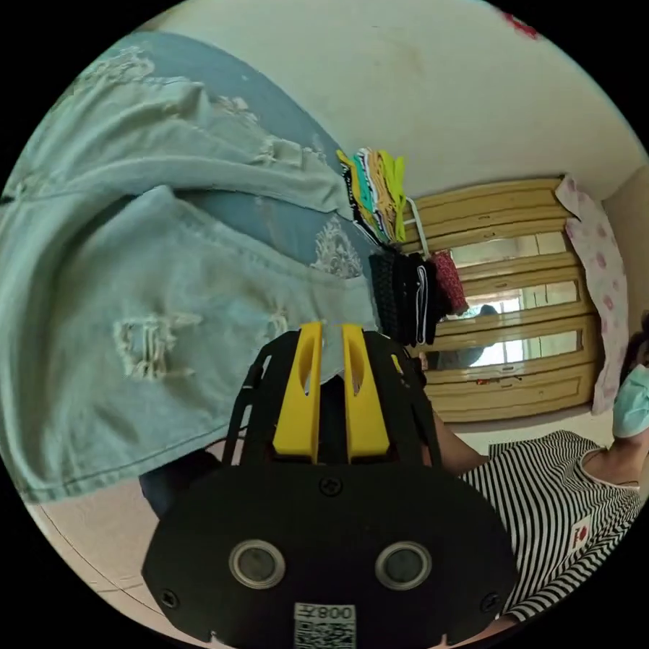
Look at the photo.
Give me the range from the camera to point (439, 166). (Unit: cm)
The camera is 153.0 centimetres from point (439, 166).
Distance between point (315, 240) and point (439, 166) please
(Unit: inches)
roughly 75.2 inches
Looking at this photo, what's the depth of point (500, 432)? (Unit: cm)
The camera is 178.4 centimetres from point (500, 432).
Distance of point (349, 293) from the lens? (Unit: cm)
99.6 centimetres.
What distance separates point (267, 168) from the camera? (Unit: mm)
Depth: 588 millimetres.
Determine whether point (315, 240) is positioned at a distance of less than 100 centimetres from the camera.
Yes
